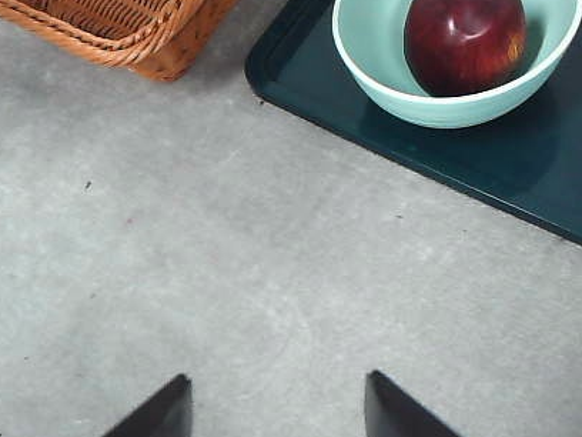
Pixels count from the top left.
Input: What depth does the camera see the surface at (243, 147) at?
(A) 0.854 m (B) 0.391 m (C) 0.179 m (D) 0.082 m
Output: (B)
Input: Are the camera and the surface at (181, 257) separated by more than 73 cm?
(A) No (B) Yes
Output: (A)
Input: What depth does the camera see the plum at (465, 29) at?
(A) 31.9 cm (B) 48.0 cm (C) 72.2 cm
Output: (A)
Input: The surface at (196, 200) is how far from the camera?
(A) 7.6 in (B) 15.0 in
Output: (B)
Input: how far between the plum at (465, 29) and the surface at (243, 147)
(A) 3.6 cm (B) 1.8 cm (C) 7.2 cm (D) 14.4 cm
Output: (D)
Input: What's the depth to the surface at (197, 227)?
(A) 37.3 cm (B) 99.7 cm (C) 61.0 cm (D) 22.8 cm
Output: (A)
